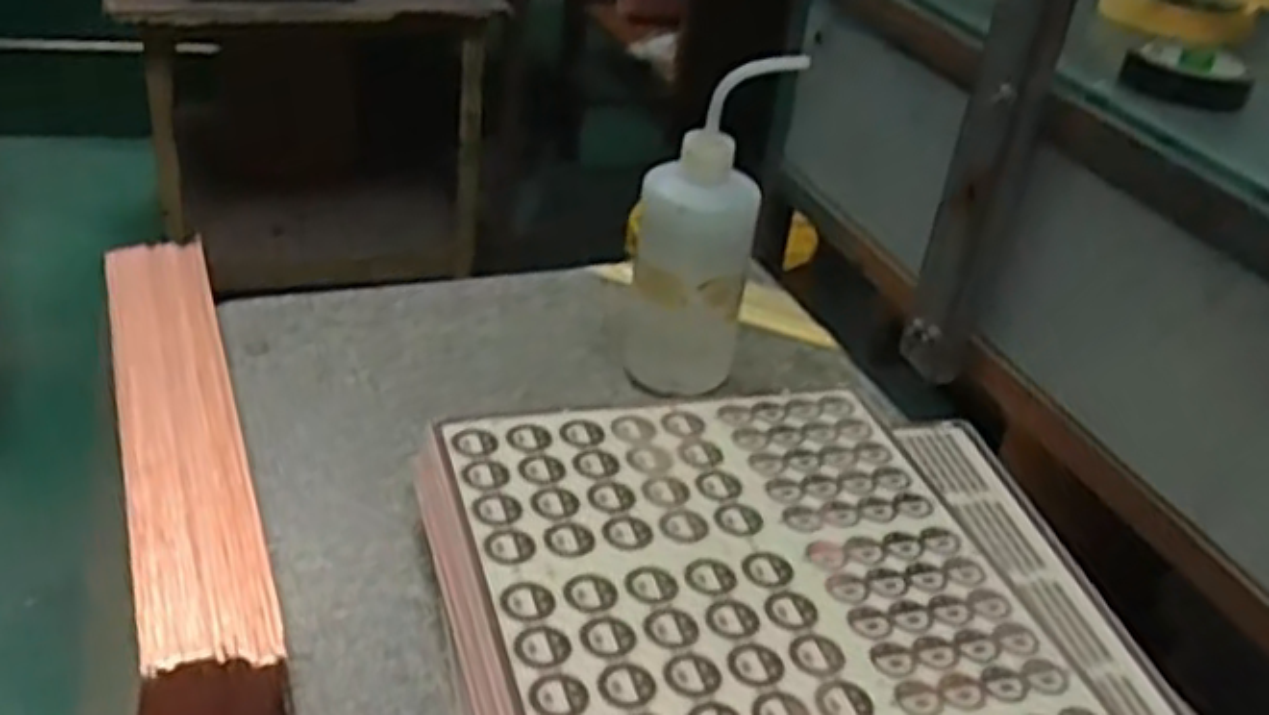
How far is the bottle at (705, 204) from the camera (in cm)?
74.0
